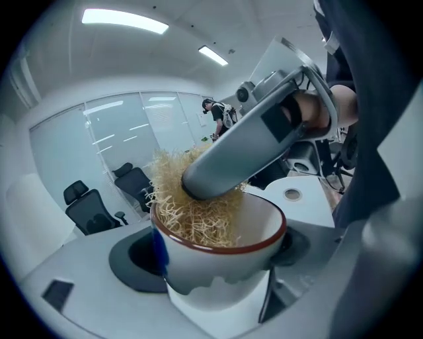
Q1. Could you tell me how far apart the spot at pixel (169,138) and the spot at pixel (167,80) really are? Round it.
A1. 1.7 m.

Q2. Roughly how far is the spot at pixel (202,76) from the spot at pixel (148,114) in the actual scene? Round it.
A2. 3.1 m.

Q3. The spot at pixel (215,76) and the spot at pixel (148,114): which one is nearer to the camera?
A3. The spot at pixel (148,114).

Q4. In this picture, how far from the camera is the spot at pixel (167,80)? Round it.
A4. 2.0 m.

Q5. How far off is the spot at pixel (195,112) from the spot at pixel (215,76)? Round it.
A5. 2.3 m.

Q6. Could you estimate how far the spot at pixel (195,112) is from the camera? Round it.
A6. 2.9 m.

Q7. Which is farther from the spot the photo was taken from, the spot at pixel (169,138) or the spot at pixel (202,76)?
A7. The spot at pixel (202,76).

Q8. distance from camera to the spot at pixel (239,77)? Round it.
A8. 3.1 m.

